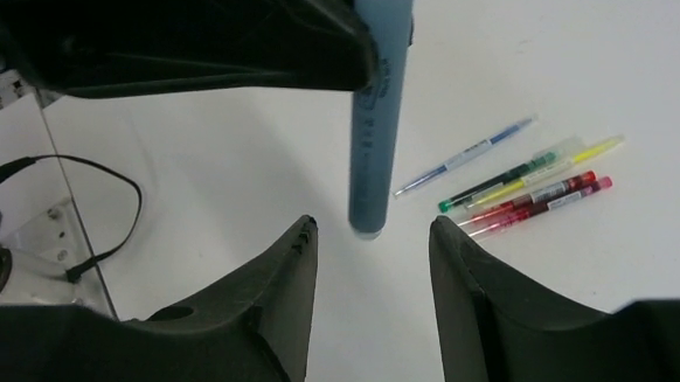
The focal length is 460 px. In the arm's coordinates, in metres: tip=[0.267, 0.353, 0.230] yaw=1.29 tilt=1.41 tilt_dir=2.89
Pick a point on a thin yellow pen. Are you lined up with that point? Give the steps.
Thin yellow pen: at (601, 147)
Going straight down, the gripper lands at: (436, 352)
Offset right in the image: about 0.159 m
Offset up in the image: about 0.160 m
Image right, in the arm's axes = (cos(yaw), sin(yaw)) = (cos(1.29), sin(1.29)) = (0.277, 0.961)
Image up, in the arm's axes = (-sin(yaw), cos(yaw)) = (-0.961, 0.277)
Move = offset right * image right + offset up * image up = 0.159 * (0.277, 0.961) + 0.160 * (-0.961, 0.277) = (-0.110, 0.197) m
Goal = tip + move = (0.267, 0.353) + (-0.110, 0.197) = (0.157, 0.550) m
Length of the move = sqrt((-0.110)^2 + 0.197^2) = 0.226 m
Lined up (within 0.02 m)? 0.226 >= 0.02, so no
